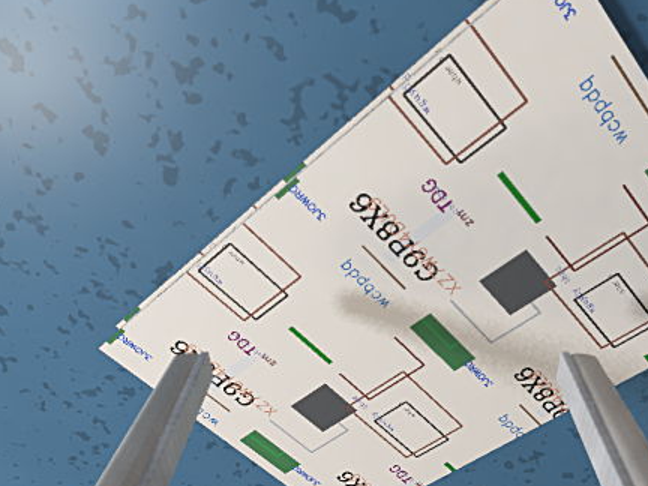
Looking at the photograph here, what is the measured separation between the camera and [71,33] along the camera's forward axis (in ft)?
0.548

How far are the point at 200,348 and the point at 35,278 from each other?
68 mm

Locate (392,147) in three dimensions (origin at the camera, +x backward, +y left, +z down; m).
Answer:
(-0.155, -0.020, -0.027)

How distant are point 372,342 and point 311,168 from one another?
2.62 inches

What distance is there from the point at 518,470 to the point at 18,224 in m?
0.221

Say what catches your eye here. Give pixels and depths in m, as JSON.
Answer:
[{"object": "book", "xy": [455, 261], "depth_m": 0.170}]

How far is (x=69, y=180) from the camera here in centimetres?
19.0

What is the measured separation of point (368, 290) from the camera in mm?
179

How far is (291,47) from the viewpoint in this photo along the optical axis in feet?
0.525

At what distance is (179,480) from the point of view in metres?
0.259

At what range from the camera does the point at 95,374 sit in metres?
0.232

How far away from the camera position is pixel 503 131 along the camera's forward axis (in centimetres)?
14.8

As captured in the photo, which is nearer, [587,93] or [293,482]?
[587,93]

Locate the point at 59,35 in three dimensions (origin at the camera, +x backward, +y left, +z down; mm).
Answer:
(-168, 76, -61)

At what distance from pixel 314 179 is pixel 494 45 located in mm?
62

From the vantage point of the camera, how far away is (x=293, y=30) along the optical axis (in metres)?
0.158

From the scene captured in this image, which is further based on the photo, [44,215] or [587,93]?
[44,215]
